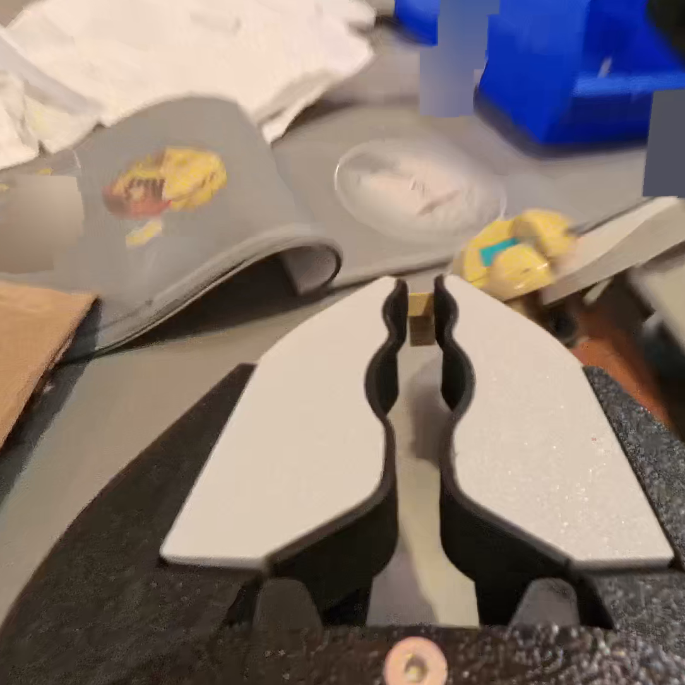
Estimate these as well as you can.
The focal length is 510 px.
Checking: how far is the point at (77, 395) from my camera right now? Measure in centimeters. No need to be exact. Estimated at 21 centimeters.
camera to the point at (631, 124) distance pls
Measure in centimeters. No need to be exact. The depth is 37 centimeters.
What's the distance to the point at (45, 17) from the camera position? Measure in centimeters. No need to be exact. The point at (45, 17) sits about 35 centimeters away.
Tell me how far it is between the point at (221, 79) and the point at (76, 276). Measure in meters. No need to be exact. Somewhere around 0.17 meters.
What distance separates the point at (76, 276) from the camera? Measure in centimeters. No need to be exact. It's roughly 24 centimeters from the lens.
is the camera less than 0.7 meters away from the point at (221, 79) Yes
